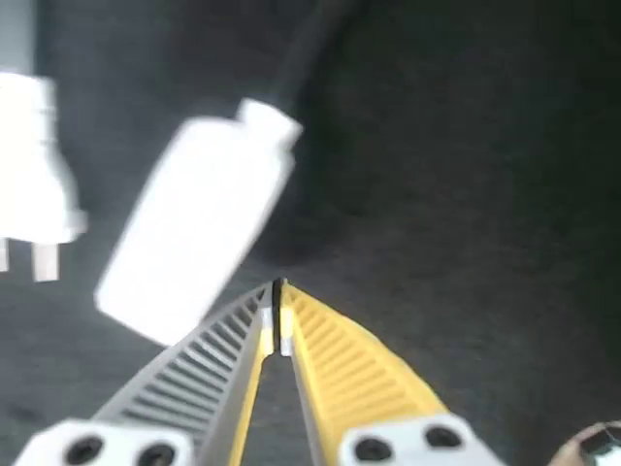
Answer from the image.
Looking at this photo, what's the depth of the white two-prong plug @ (34,194)? Maybe 10.9 cm.
How far is point (276,374) away from the white two-prong plug @ (34,194)? Around 9.2 cm.
So how far away from us is point (276,374) in this picture? Its depth is about 15.2 cm.
At what distance from the camera does point (455,111) appear? It's about 11.3 cm away.
Camera distance of point (578,271)? The depth is 13.6 cm.
